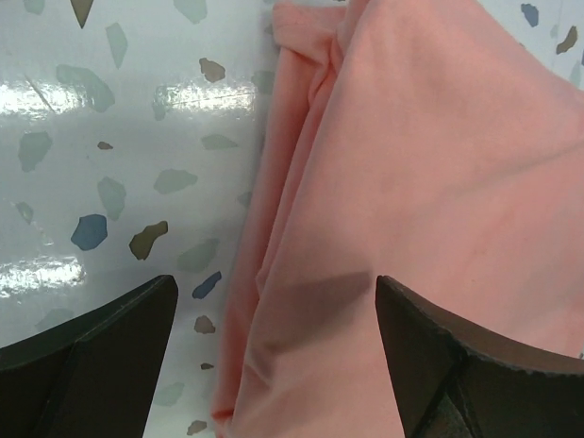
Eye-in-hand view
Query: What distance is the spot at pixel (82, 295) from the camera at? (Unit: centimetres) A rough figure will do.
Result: 15 cm.
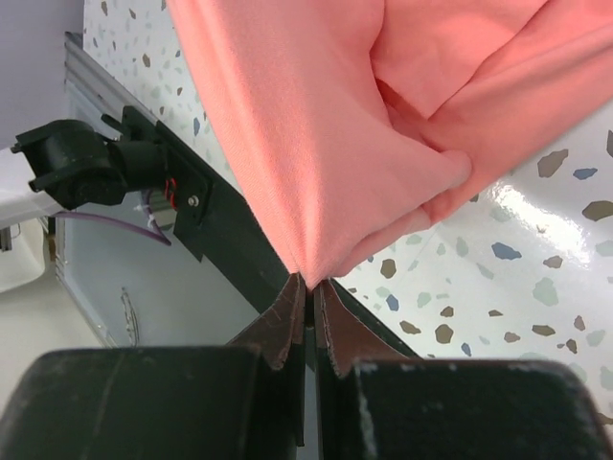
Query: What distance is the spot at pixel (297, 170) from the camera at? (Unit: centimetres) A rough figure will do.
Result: 13 cm.
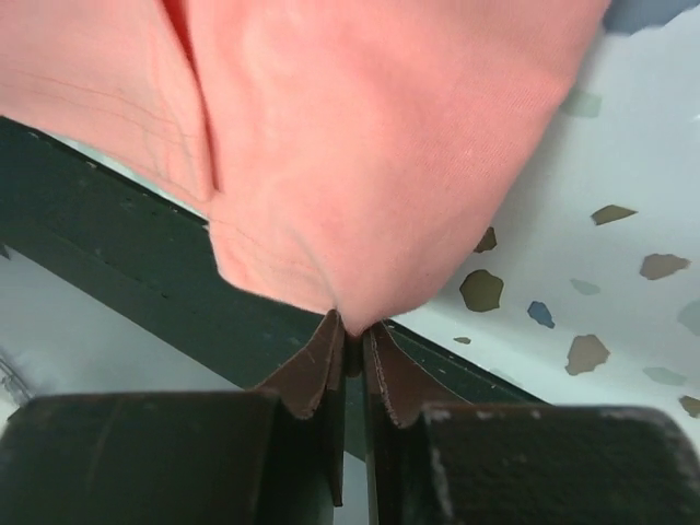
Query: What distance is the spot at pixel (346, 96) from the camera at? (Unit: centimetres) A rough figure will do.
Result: 12 cm.
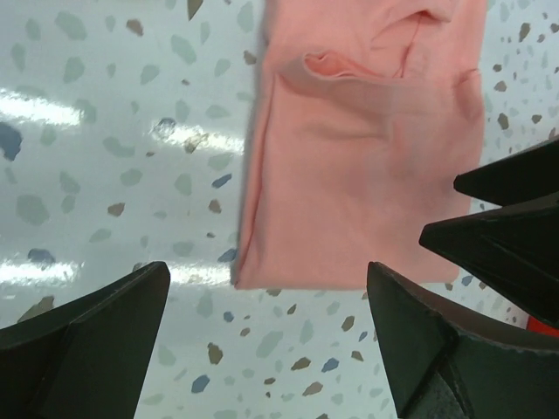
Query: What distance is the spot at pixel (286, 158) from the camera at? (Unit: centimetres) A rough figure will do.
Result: 27 cm.
